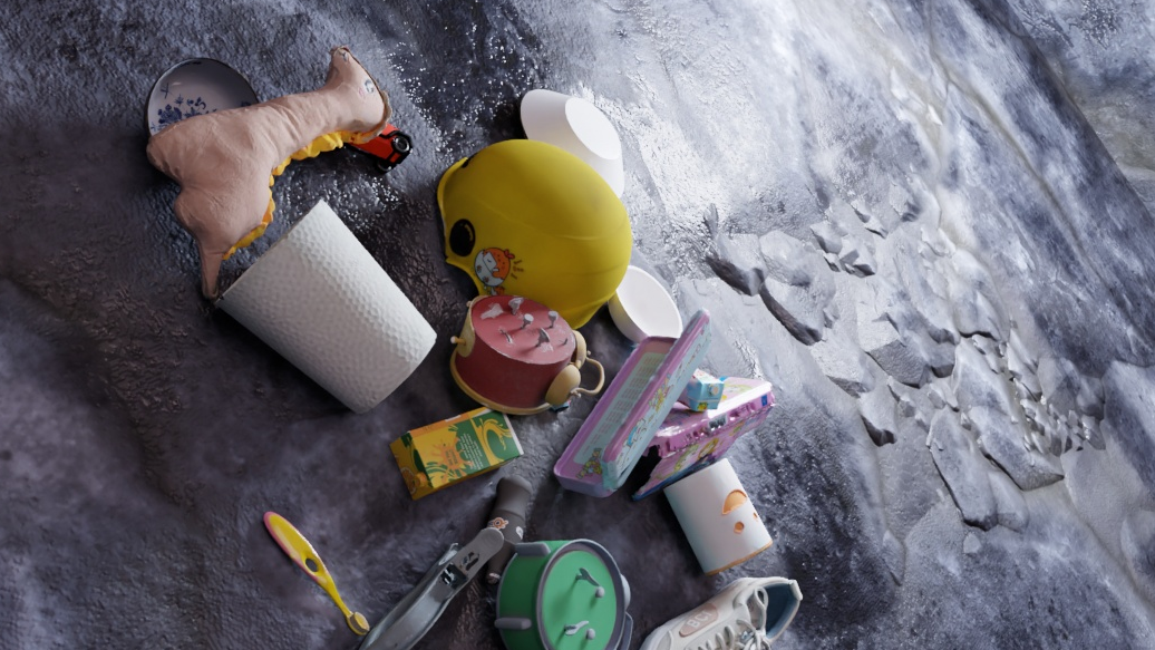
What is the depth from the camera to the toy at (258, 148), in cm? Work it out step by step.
Edges: (349, 50), (179, 222)
True span parallel to the image plane ~ 23.0 cm
Span in pixels = sqrt((349 - 179)**2 + (222 - 50)**2) = 242 px
Focal length ~ 1020 px
Distance from the camera = focal length * true span / span in pixels = 1020 * 23.0 / 242 = 96.9 cm
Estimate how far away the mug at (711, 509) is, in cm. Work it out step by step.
Edges: (694, 472), (740, 564)
True span parallel to the image plane ~ 11.3 cm
Span in pixels = sqrt((740 - 694)**2 + (564 - 472)**2) = 103 px
Distance from the camera = focal length * true span / span in pixels = 1020 * 11.3 / 103 = 111.9 cm
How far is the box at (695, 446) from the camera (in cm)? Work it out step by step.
Edges: (634, 499), (770, 384)
True span parallel to the image plane ~ 20.6 cm
Span in pixels = sqrt((770 - 634)**2 + (499 - 384)**2) = 178 px
Distance from the camera = focal length * true span / span in pixels = 1020 * 20.6 / 178 = 118.0 cm
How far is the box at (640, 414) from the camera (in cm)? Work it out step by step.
Edges: (702, 310), (578, 492)
True span parallel to the image plane ~ 22.9 cm
Span in pixels = sqrt((702 - 578)**2 + (492 - 310)**2) = 220 px
Distance from the camera = focal length * true span / span in pixels = 1020 * 22.9 / 220 = 106.2 cm
